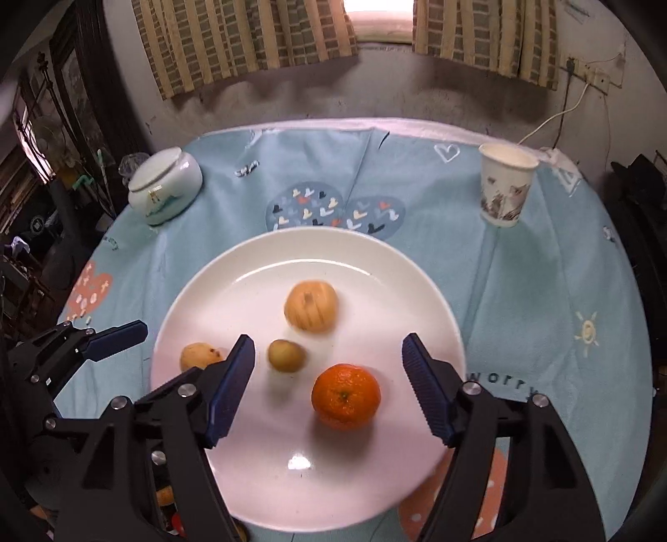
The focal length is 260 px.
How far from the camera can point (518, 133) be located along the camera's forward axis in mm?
636

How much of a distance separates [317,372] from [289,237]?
0.411 feet

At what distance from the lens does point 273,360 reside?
178mm

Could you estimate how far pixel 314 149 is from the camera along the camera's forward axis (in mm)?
381

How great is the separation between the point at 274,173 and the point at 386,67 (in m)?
0.655

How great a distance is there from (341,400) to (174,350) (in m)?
0.159

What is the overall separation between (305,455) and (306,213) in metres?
0.255

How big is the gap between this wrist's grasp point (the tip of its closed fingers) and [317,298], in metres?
0.072

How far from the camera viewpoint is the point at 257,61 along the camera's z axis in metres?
0.612

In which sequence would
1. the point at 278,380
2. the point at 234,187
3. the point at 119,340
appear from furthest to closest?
the point at 234,187 > the point at 278,380 > the point at 119,340

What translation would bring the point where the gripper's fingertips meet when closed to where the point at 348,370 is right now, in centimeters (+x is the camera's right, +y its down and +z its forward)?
(1.0, 2.5, 2.4)

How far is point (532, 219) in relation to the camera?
0.241 metres

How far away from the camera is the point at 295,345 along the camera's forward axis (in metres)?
0.185

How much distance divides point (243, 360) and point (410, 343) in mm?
72

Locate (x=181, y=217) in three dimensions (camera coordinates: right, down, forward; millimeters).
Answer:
(-228, -85, 341)

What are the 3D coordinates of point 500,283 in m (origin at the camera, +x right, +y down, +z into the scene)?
(0.163, 0.011, 0.208)

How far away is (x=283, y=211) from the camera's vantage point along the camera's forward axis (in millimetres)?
308

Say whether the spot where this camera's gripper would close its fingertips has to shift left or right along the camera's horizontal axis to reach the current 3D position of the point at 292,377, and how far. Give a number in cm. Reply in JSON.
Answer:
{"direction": "left", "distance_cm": 3.1}

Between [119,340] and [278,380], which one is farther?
[278,380]

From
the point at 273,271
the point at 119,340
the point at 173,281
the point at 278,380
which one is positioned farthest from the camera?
the point at 173,281

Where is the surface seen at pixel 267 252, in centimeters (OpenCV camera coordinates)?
(-6.1, -2.0, 24.2)

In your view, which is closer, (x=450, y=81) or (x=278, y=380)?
(x=278, y=380)

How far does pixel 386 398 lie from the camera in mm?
169

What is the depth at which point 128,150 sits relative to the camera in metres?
1.004

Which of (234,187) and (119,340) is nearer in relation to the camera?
(119,340)

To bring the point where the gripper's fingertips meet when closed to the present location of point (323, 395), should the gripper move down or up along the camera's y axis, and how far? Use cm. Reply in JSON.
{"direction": "down", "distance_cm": 4.1}

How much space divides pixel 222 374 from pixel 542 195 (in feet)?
1.343
